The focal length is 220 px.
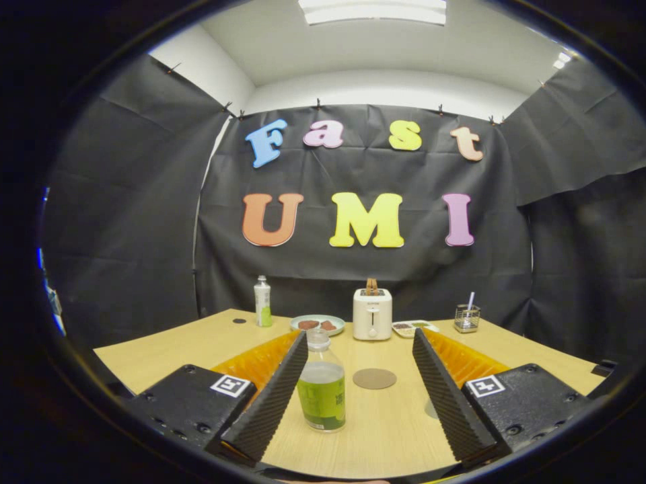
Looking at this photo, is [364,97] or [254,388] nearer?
[254,388]

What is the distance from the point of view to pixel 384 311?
1.916ft

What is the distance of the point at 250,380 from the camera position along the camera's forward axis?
3.26 inches

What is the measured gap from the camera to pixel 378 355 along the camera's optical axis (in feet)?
1.531

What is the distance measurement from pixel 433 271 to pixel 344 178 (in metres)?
0.639

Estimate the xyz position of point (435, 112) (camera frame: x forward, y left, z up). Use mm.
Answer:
(923, -605, 894)

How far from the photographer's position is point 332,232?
961 millimetres

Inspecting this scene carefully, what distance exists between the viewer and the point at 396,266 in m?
0.874

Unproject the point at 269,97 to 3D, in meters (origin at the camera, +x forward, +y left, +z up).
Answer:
(1.208, 0.469, 1.213)

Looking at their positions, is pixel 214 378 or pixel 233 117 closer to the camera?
pixel 214 378

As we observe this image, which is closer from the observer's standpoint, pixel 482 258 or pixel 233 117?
pixel 482 258

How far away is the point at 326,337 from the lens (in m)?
0.209

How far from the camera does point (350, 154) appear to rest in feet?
3.228

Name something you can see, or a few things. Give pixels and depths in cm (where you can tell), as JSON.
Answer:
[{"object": "coaster", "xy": [374, 378], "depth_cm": 34.6}, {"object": "worktop", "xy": [384, 431]}, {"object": "bottle", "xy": [322, 386], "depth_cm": 18.1}]

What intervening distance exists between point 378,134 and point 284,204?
0.631 meters

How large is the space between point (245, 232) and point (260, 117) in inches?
34.99

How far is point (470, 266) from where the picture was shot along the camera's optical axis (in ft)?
2.657

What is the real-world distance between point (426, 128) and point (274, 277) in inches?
46.55
